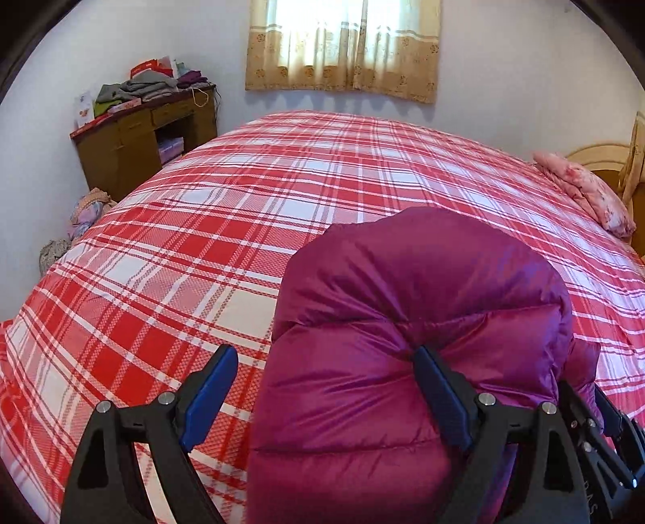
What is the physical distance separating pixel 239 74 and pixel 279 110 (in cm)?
50.4

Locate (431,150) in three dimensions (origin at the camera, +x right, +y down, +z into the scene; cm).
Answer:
(30.1, -35.9, 58.8)

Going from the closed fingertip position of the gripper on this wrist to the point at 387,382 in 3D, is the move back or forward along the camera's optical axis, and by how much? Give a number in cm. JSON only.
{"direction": "back", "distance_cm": 3.3}

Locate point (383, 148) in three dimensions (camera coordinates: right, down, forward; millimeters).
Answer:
(145, -316, 538)

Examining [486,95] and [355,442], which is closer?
[355,442]

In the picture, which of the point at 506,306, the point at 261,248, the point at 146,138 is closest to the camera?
the point at 506,306

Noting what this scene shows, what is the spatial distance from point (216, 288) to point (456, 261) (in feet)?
0.63

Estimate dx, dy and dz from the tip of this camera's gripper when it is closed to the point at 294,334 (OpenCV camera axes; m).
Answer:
(-0.014, -0.008, -0.017)

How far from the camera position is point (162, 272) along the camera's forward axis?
0.22 metres

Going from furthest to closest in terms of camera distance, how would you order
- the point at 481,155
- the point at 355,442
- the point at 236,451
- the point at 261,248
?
the point at 481,155 → the point at 261,248 → the point at 236,451 → the point at 355,442

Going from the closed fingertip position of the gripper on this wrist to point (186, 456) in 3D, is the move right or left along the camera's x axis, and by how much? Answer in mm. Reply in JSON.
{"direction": "left", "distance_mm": 36}

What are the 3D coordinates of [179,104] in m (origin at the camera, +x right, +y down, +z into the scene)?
(-1.029, -1.225, 1.205)

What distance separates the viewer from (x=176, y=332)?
6.89 inches

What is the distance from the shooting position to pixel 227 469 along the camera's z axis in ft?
0.36

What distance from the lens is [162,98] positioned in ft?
3.37

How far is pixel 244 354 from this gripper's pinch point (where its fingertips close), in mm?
74

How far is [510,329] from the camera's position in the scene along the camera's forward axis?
8.9 centimetres

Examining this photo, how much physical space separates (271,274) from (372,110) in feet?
6.25

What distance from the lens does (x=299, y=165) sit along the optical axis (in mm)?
415

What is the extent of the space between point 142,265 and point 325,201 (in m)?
0.25

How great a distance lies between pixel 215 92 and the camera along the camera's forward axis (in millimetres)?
1529

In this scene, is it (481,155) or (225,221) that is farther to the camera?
(481,155)

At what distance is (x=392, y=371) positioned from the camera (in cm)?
10.1

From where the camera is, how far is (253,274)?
0.746ft

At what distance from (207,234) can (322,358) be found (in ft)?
0.75

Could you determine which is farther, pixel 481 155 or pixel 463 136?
pixel 463 136

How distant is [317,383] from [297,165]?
1.334ft
